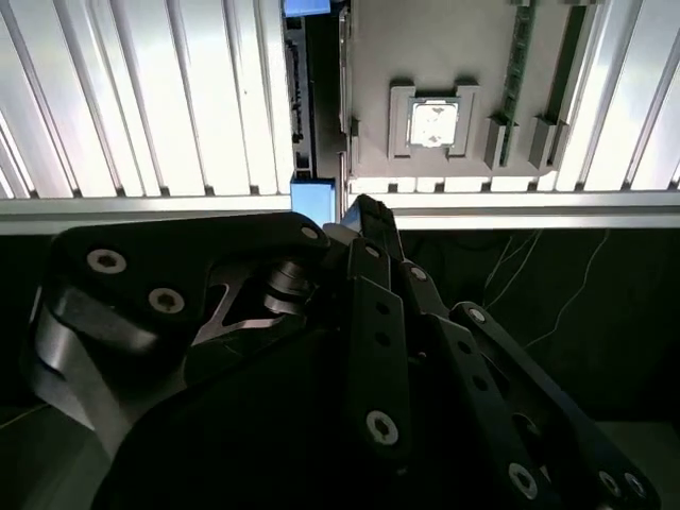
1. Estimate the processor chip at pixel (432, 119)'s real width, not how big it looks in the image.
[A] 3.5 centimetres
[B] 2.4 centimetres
A
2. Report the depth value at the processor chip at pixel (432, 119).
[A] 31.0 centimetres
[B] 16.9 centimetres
A
